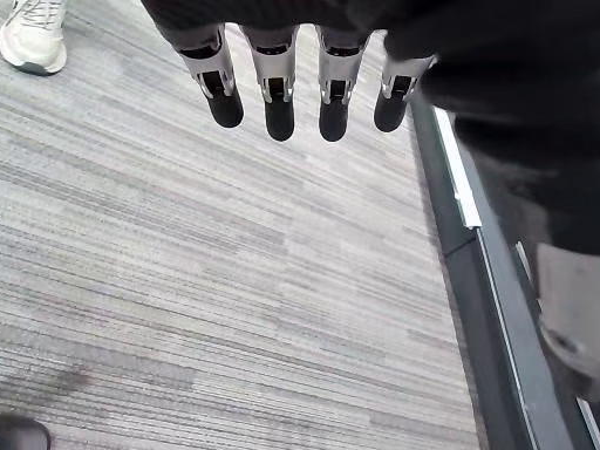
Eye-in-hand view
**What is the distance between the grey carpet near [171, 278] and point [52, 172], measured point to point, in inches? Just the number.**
10.0

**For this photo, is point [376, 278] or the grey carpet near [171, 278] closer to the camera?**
grey carpet near [171, 278]

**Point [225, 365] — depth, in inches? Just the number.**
22.4

